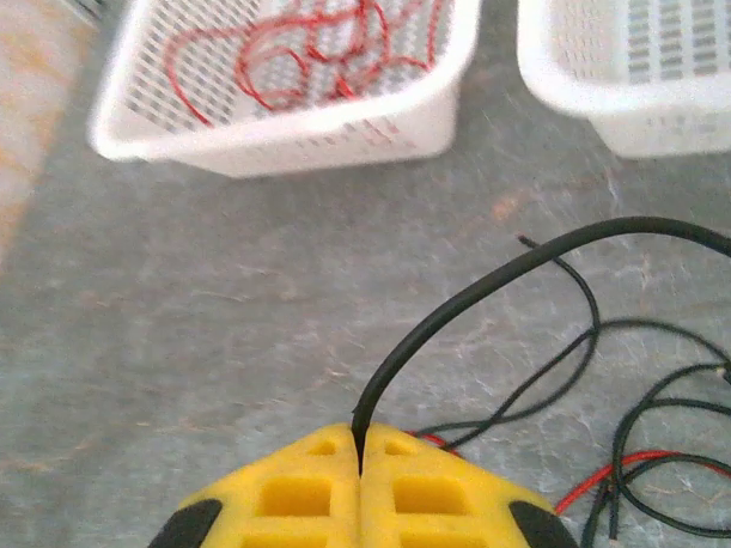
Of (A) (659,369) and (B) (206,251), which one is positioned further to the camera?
(B) (206,251)

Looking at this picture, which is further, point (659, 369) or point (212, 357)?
point (212, 357)

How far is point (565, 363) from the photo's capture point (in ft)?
0.81

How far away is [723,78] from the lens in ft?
0.52

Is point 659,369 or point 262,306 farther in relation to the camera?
point 262,306

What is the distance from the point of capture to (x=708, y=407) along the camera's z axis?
216mm

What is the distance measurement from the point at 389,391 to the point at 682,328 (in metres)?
0.16

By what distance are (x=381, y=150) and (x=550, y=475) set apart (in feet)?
0.69

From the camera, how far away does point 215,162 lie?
0.34 m

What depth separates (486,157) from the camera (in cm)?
30.5

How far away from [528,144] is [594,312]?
0.378 feet

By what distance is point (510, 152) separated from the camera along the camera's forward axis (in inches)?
11.76

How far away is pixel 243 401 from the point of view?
32.6 cm

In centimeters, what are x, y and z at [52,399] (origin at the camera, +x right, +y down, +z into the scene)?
(-27.9, 11.1, 41.2)

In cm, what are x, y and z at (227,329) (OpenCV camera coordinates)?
(-10.4, 4.2, 35.2)

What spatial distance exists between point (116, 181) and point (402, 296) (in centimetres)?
34.3

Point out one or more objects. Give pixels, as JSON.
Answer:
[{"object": "black cable", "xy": [504, 279]}]

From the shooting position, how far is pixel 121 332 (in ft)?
1.31
